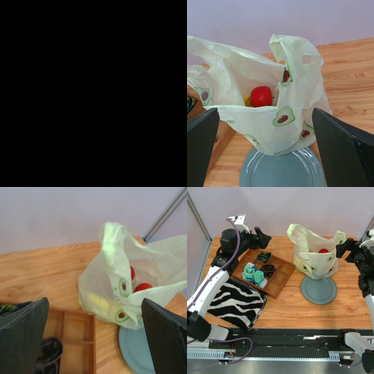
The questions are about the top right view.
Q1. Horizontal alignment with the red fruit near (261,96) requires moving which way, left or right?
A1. Left.

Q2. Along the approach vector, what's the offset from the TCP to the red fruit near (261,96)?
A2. 23.6 cm.

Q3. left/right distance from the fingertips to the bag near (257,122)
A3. 1.5 cm to the left.

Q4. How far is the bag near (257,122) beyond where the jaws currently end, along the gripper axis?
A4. 8.4 cm.

